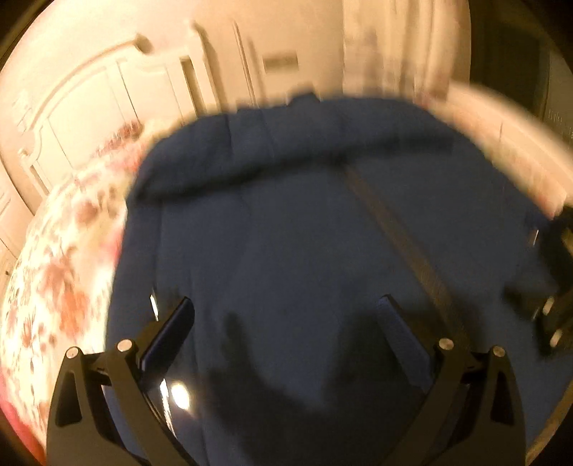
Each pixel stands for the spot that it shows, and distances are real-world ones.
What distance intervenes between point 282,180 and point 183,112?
3.389 ft

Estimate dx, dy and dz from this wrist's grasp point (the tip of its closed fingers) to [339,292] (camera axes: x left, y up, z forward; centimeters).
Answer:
(-3.4, 0.0, 0.2)

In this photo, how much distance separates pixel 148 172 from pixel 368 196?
0.239m

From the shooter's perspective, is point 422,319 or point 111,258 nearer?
point 422,319

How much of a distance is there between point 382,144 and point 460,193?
0.105m

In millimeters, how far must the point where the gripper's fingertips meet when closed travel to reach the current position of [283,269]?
23

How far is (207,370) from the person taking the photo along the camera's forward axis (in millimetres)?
112

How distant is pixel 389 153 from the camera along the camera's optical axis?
0.222 m

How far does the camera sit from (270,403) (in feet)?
0.311

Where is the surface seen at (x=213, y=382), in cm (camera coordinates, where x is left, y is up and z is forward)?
(4.3, -8.7, 10.7)

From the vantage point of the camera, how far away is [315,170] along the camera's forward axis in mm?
221

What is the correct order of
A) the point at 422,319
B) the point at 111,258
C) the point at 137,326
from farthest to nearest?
the point at 111,258 > the point at 137,326 > the point at 422,319

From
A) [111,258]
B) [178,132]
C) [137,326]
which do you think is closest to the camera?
[137,326]

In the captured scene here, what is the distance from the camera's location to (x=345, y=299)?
129 mm

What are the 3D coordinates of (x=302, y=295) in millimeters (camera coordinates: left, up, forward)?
(-10, -37, 136)

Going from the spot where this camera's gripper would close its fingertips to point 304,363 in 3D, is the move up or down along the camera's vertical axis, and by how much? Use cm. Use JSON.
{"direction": "down", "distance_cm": 3.5}

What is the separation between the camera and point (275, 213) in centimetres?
18.7

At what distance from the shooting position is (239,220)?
0.187 metres

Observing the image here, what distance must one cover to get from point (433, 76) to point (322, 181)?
557mm

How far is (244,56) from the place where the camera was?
2.623ft

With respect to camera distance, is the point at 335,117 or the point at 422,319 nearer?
the point at 422,319

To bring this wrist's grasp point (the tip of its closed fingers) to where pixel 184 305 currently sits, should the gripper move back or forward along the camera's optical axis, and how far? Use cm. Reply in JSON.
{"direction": "back", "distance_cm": 3.2}

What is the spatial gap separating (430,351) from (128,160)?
0.503 m

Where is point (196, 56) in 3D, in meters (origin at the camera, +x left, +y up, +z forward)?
(0.409, 0.821, 0.703)

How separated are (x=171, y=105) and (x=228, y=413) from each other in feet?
3.973

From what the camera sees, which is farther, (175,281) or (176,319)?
(175,281)

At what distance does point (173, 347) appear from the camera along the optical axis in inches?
3.19
